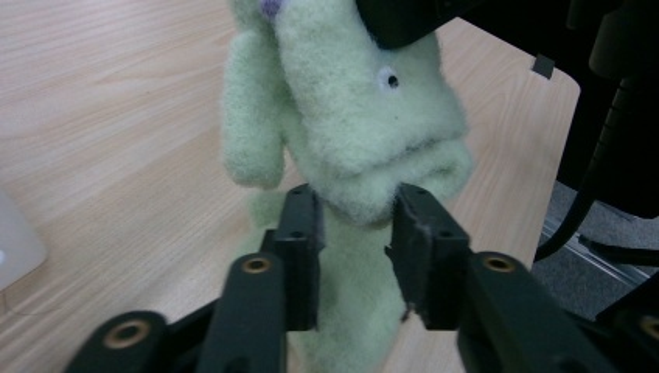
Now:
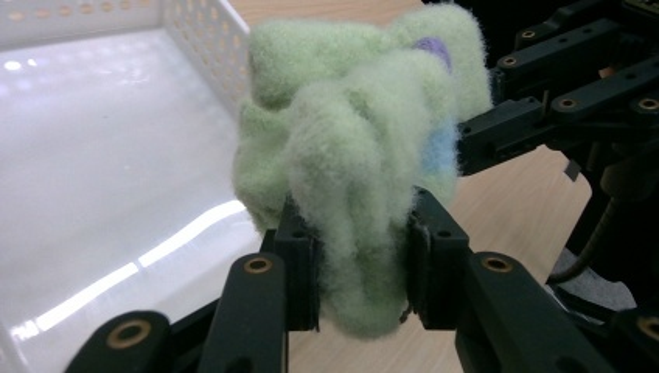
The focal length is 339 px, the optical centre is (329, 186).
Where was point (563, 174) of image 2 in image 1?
[531, 73]
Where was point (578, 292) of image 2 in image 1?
[614, 243]
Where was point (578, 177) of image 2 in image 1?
[555, 73]
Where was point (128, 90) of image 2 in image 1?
out of view
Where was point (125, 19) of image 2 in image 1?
out of view
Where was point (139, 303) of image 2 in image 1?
out of view
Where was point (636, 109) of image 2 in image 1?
out of view
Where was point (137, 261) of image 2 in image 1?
out of view
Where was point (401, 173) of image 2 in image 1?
moved
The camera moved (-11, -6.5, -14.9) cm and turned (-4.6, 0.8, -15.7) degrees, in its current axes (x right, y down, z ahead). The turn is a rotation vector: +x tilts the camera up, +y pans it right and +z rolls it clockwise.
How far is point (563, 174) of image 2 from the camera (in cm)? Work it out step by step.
In image 1: (531, 73)
Lens distortion: small
With the camera's turn undone = (531, 73) rotated by (4.6, -0.8, 15.7) degrees = (556, 103)
Disparity in y = 103 - 174 = -71 px
Pixels from centre = 103 - 186 = -83 px
Depth = (focal length * move down - pixels from centre * move ahead) / disparity = (339 * (-6.5) - (-83) * (-14.9)) / (-71) = (-2203.5 - 1236.7) / (-71) = -3440.2 / (-71) = 48.5 cm
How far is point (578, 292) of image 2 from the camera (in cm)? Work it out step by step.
In image 1: (614, 243)
Lens distortion: small
With the camera's turn undone = (614, 243) rotated by (4.6, -0.8, 15.7) degrees = (579, 287)
Disparity in y = 287 - 292 = -5 px, too small to triangulate
Depth: about 127.9 cm
